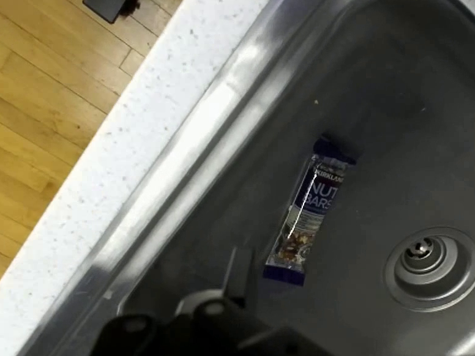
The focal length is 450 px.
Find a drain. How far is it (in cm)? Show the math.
Pixel: (433, 263)
Edges: (392, 295), (474, 243)
Apparent size = sqrt((474 - 392)^2 + (295 - 243)^2) = 97 px
Physical size ≈ 11.1 cm
Depth = focal length * physical size / apparent size = 450 * 11.1 / 97 = 51.5 cm
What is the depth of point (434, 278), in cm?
54.7
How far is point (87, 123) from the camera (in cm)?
114.1
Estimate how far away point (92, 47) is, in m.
1.07
